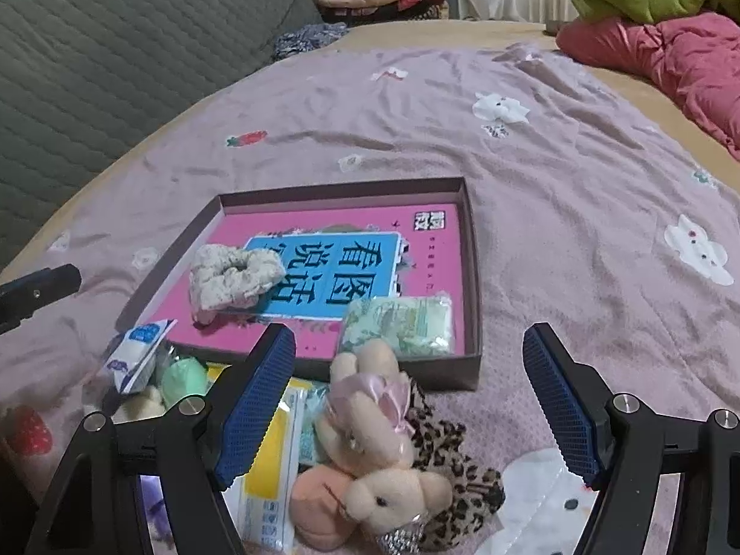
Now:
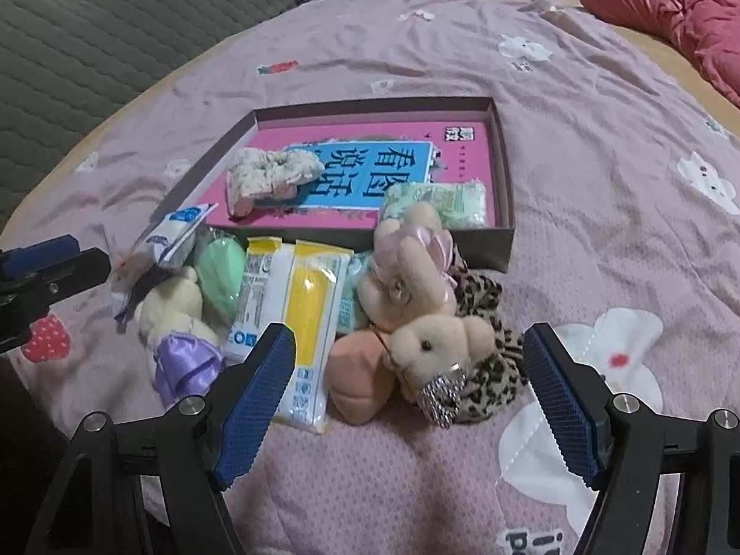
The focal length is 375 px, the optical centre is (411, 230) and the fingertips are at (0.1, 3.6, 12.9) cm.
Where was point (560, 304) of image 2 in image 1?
[532, 429]
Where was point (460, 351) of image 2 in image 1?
[416, 507]
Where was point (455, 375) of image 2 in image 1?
[412, 528]
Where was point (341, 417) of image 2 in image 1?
[309, 545]
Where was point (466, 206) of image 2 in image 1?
[429, 328]
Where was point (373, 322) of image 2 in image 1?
[333, 461]
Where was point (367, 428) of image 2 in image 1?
[335, 554]
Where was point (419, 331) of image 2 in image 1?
[374, 488]
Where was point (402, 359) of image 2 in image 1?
[357, 514]
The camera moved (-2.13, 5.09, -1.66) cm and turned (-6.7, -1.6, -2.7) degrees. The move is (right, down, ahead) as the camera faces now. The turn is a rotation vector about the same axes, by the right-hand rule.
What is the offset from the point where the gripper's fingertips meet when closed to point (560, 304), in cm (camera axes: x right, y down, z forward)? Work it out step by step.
In image 1: (532, 429)
Lens distortion: too large to triangulate
Depth by eye ≈ 21.6 cm
Right of the camera ≈ 9.3 cm
Down from the camera ≈ 4.6 cm
From the fingertips = (right, down, depth) - fingertips = (9.3, 4.6, 21.6) - (0.1, 3.6, 12.9) = (9.2, 1.0, 8.7) cm
Would closing now pinch that exact spot? no
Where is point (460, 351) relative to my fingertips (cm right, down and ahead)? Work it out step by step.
In image 1: (416, 507)
Lens distortion: too large to triangulate
Depth by eye ≈ 16.0 cm
Right of the camera ≈ 2.2 cm
Down from the camera ≈ 5.4 cm
From the fingertips = (right, down, depth) - fingertips = (2.2, 5.4, 16.0) - (0.1, 3.6, 12.9) = (2.1, 1.8, 3.1) cm
Would closing now pinch that exact spot? no
